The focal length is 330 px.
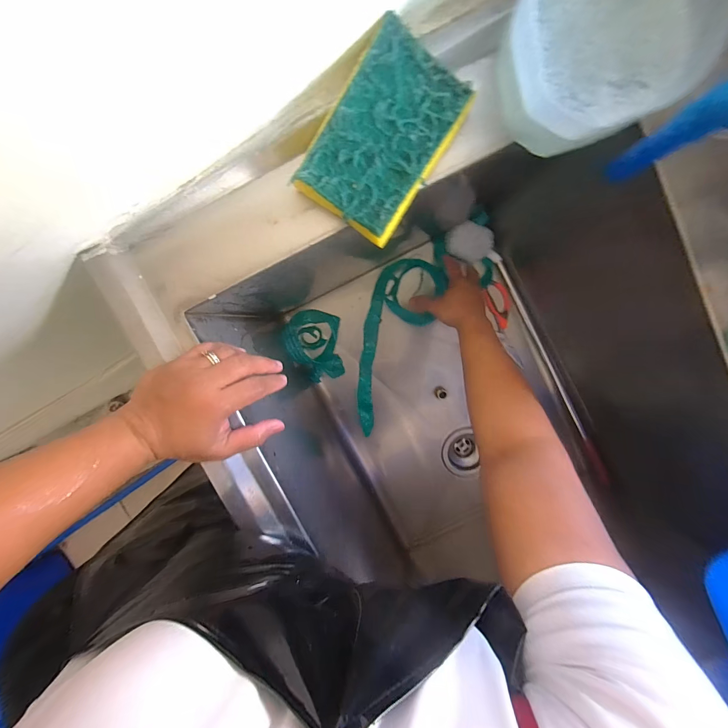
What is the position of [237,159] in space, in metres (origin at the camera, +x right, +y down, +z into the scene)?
(-0.112, -0.180, 0.294)

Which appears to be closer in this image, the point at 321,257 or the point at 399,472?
the point at 321,257

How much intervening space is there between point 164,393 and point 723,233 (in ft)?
1.741

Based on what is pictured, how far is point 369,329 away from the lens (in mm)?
698

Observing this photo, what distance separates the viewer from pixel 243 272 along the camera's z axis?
1.045 feet

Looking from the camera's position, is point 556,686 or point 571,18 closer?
point 556,686

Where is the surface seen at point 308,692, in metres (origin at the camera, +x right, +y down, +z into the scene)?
(-0.027, 0.160, 0.162)

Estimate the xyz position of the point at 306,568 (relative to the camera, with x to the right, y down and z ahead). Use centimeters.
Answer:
(-5.8, 20.6, 33.6)

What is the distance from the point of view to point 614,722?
0.157 metres

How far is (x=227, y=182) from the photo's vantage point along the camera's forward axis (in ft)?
0.990

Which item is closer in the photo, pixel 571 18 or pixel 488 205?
pixel 571 18

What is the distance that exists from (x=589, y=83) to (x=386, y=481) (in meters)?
0.713

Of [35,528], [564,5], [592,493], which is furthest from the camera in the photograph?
[592,493]

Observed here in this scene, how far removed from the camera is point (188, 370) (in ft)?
0.958

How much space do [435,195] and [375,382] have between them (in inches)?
15.80

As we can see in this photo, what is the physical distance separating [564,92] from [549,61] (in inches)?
1.01

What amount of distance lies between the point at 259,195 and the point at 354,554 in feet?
1.466

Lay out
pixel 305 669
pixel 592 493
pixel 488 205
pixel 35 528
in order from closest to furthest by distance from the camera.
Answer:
pixel 305 669 → pixel 35 528 → pixel 488 205 → pixel 592 493

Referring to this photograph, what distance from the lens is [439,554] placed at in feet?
2.375

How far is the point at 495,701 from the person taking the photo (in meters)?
0.176

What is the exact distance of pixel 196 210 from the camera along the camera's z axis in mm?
309

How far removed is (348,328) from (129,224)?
0.468m

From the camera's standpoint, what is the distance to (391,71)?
26.4 cm
